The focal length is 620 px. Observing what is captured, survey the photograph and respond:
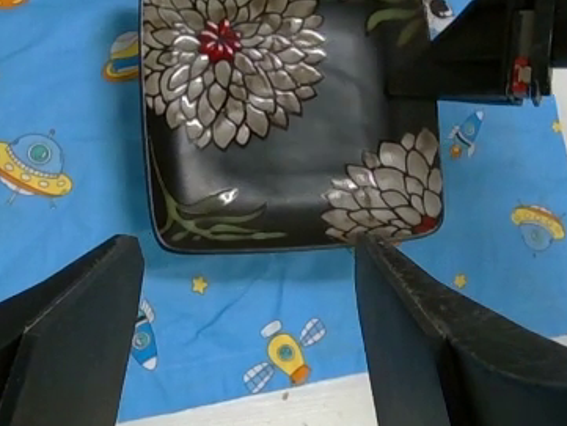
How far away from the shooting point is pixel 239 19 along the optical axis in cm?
40.0

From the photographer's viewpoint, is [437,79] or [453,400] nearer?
[453,400]

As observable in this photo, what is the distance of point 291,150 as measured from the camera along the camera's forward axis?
1.304 feet

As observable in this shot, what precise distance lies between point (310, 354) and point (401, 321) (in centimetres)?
35.1

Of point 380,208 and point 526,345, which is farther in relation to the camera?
point 380,208

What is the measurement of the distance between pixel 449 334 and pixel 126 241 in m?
0.079

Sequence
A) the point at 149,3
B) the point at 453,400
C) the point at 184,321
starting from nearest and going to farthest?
1. the point at 453,400
2. the point at 149,3
3. the point at 184,321

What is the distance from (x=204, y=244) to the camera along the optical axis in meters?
0.376

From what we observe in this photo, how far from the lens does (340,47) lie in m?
0.413

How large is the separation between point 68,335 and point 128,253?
40mm

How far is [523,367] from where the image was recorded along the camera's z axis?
7.0cm

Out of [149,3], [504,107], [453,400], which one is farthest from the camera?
[504,107]

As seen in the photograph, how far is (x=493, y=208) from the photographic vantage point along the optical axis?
1.692 ft

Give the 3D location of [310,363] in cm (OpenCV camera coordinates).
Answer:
(1.8, 10.6, 43.9)

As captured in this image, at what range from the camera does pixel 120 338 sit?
129mm

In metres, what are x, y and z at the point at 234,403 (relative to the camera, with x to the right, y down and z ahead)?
(-0.033, 0.127, 0.418)

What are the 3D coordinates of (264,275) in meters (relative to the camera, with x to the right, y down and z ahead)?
(-0.014, 0.044, 0.436)

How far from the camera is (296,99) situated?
1.322 ft

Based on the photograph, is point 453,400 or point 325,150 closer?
point 453,400

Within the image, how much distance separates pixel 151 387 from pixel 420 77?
266 mm

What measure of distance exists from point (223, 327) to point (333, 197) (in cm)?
11.6

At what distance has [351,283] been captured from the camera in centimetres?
45.9

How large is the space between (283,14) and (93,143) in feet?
0.504
